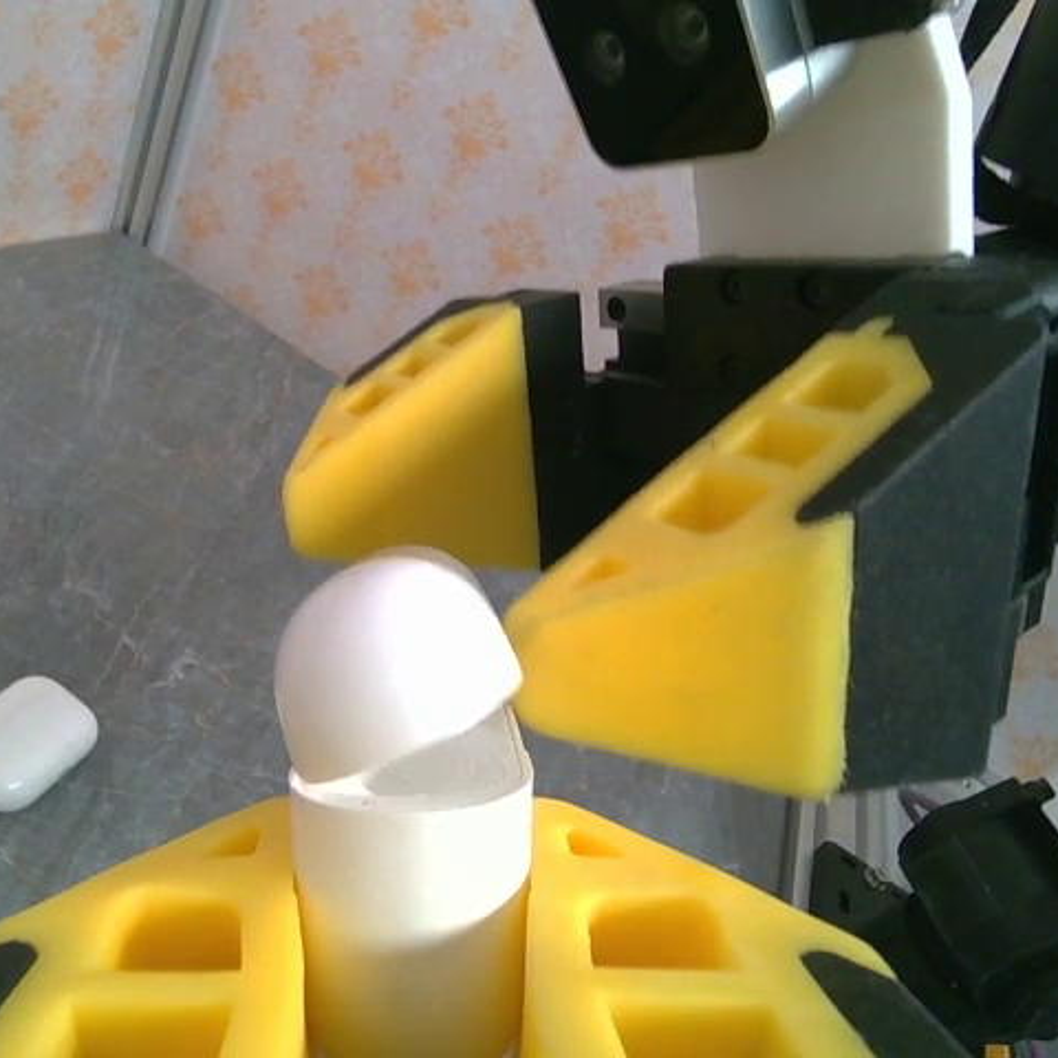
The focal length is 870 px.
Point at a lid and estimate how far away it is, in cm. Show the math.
Location: (397, 660)
Opposite edges: (276, 704), (494, 613)
Size in pixels = sqrt((494 - 276)^2 + (704 - 613)^2) = 236 px
Real size: about 2.0 cm
Distance = focal length * real size / size in pixels = 870 * 2.0 / 236 = 7.4 cm
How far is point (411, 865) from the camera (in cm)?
6.6
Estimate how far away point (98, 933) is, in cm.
6.4
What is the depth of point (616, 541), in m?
0.101
